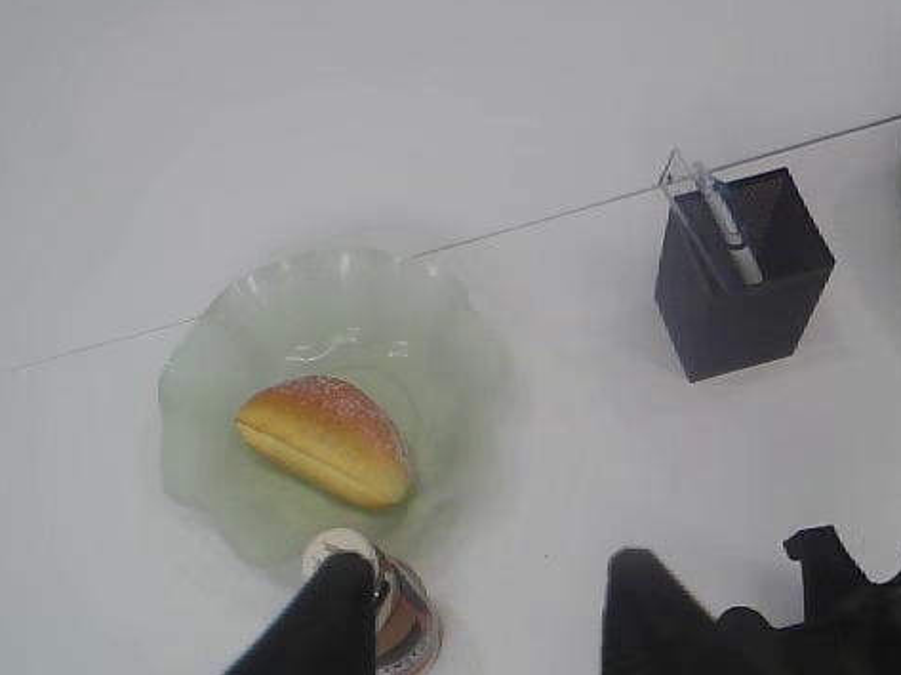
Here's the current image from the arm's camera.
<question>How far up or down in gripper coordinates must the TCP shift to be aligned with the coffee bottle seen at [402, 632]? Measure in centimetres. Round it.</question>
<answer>The gripper's vertical error to the coffee bottle seen at [402, 632], expressed in its own frame, is 21 centimetres down.</answer>
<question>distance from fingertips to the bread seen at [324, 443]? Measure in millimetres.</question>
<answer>Straight-line range from the fingertips to the bread seen at [324, 443]: 436 millimetres.</answer>
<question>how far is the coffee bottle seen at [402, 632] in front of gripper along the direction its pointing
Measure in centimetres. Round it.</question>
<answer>In the gripper's forward direction, the gap from the tips to the coffee bottle seen at [402, 632] measures 28 centimetres.</answer>
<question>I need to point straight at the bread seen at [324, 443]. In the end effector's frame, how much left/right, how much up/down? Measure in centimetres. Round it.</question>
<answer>Aligning the claw with the bread seen at [324, 443] in the gripper's frame takes 9 centimetres to the left and 16 centimetres down.</answer>
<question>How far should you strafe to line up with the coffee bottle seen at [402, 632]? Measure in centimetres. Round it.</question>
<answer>To be in line with the coffee bottle seen at [402, 632], the fingertips should slide 4 centimetres to the left.</answer>
